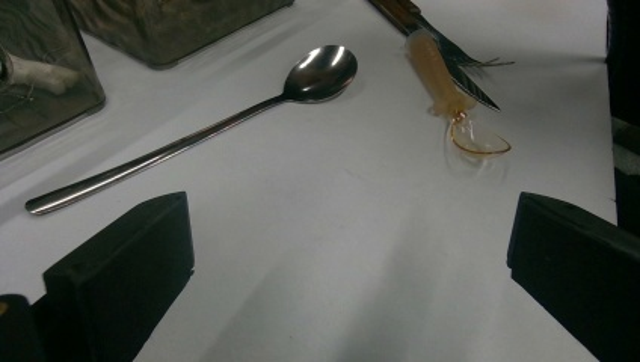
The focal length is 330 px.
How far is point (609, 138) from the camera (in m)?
0.223
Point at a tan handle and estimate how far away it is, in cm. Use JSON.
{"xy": [452, 101], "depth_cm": 20.5}
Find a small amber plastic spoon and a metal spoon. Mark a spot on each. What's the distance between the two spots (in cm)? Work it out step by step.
Small amber plastic spoon: pixel (474, 139), depth ≈ 20.2 cm
Metal spoon: pixel (323, 73), depth ≈ 20.1 cm
Offset across the image ≈ 10.2 cm
Depth offset = 20.2 - 20.1 = 0.1 cm
Total distance = √(offset across the image² + depth offset²) = √(10.2² + 0.1²) = 10.2 cm
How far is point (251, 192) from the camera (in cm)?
15.5
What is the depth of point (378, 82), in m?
0.226
